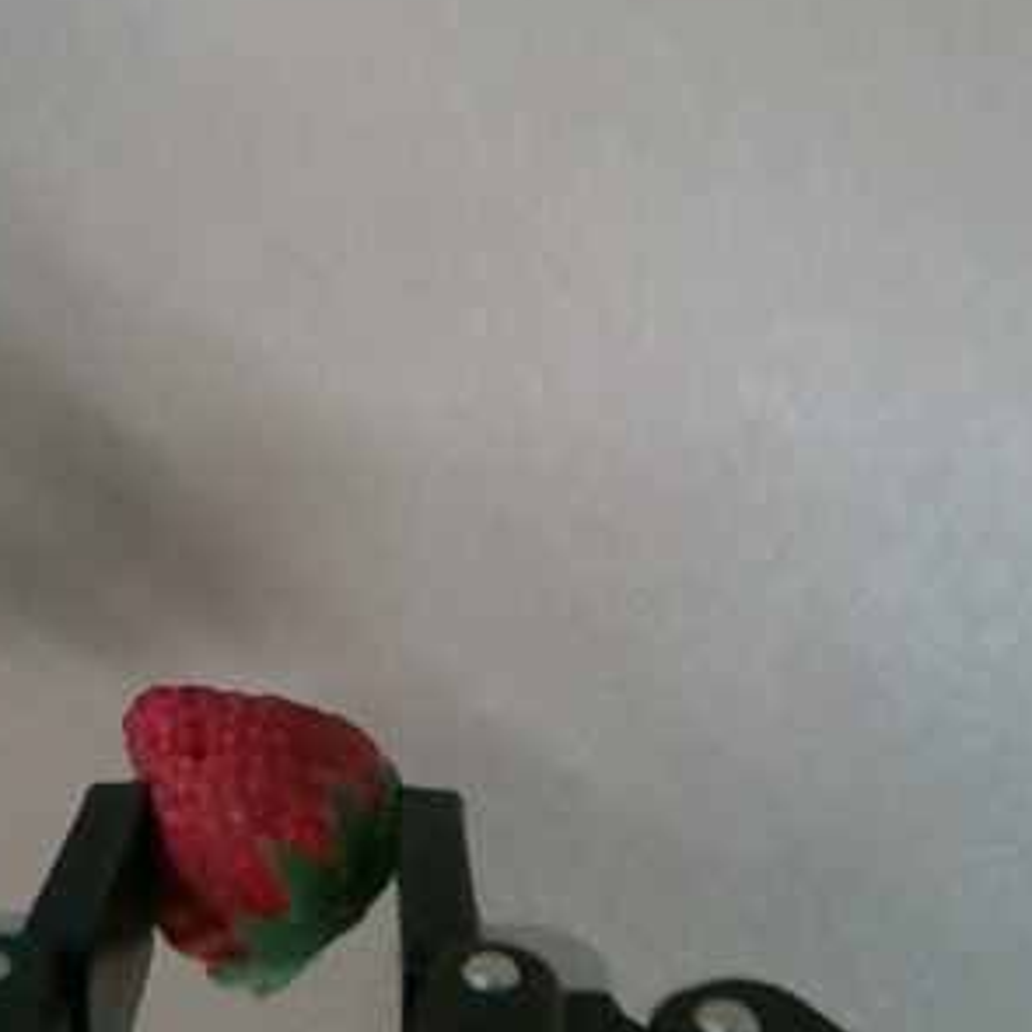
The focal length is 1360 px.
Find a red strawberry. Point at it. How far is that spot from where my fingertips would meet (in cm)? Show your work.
Where the fingertips would meet: pixel (272, 919), depth ≈ 16.4 cm
Red strawberry: pixel (257, 827), depth ≈ 14.6 cm
Ahead = object depth - fingertip depth = 14.6 - 16.4 = -1.8 cm
Right of the fingertips ≈ 0.0 cm
Down from the fingertips ≈ -1.7 cm
Distance = √(ahead² + right² + down²) = √((-1.8)² + 0.0² + (-1.7)²) = 2.5 cm
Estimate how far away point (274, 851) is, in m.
0.15
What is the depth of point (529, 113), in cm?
20.2
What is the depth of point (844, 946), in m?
0.23
